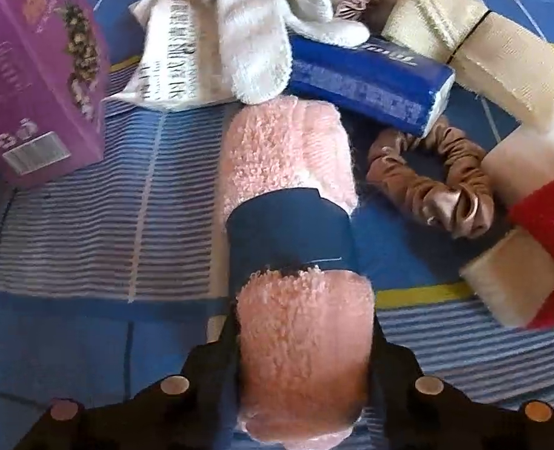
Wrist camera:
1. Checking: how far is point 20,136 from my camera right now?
14.4 cm
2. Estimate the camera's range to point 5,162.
15.4 cm
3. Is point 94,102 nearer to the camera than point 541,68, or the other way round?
point 541,68
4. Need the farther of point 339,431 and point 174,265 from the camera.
point 174,265
